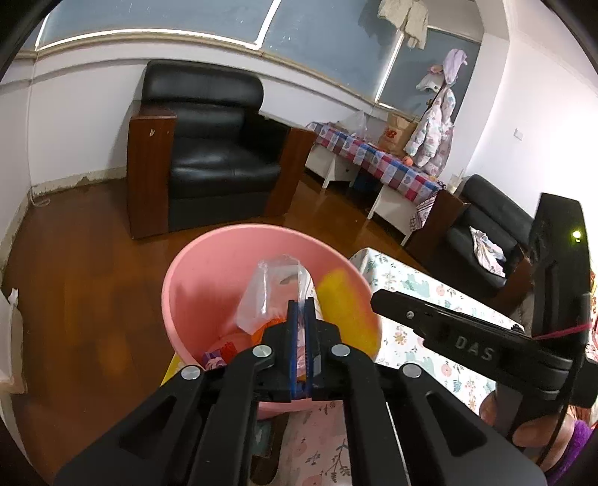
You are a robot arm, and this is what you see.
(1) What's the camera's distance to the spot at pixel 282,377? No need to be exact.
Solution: It's 7 cm away.
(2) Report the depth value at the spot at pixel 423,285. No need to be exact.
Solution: Estimated at 37 cm.
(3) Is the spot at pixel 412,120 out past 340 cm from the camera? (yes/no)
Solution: no
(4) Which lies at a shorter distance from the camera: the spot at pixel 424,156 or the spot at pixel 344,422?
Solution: Going with the spot at pixel 344,422.
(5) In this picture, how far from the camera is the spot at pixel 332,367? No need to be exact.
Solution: I'd say 8 cm.
